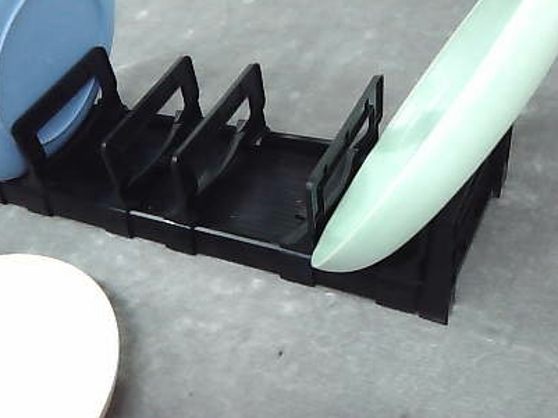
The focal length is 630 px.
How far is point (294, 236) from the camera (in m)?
0.379
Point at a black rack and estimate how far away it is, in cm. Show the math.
Position in the image: (242, 192)
Edges: (207, 253), (258, 65)
Size in the image = sqrt((258 - 207)^2 + (253 - 65)^2) = 195 px
Real size: about 12.8 cm
Depth = focal length * real size / size in the image = 630 * 12.8 / 195 = 41.4 cm
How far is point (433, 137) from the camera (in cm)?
23.2
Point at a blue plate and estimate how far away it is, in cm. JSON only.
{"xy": [0, 29], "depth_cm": 37.7}
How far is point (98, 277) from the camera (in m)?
0.427
